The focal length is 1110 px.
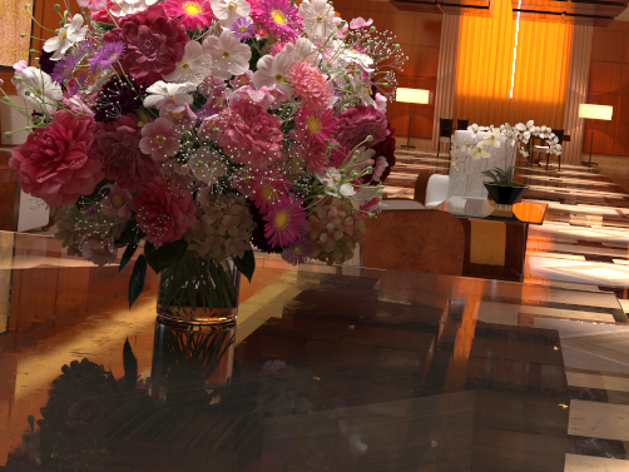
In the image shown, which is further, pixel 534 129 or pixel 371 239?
pixel 534 129

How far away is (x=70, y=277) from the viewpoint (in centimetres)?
232

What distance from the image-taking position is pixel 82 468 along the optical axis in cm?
122

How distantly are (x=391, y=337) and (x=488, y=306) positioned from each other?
43 centimetres

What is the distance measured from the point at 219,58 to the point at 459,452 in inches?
29.3

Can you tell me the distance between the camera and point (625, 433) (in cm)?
147

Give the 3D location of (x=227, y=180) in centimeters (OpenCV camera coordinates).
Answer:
(-14, -9, 183)

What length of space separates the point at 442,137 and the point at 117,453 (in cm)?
2295

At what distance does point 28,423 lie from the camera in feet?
4.46

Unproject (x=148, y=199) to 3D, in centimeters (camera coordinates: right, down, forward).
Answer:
(-26, -6, 178)

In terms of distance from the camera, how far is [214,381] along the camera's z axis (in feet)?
5.25

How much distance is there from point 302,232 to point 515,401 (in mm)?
462

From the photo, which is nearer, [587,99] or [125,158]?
[125,158]

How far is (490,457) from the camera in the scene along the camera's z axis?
4.38 ft

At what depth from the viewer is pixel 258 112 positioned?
173 centimetres

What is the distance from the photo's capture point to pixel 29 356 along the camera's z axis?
5.49 ft

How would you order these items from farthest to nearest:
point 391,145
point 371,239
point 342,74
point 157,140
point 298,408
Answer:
point 371,239 → point 342,74 → point 391,145 → point 157,140 → point 298,408

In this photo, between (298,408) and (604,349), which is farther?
(604,349)

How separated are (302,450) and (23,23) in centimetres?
857

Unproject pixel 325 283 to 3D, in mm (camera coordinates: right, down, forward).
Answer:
(25, 103, 2463)

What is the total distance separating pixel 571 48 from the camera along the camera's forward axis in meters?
27.6

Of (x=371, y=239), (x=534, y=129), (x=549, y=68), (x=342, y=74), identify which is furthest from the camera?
(x=549, y=68)

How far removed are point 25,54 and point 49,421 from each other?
8.50 metres
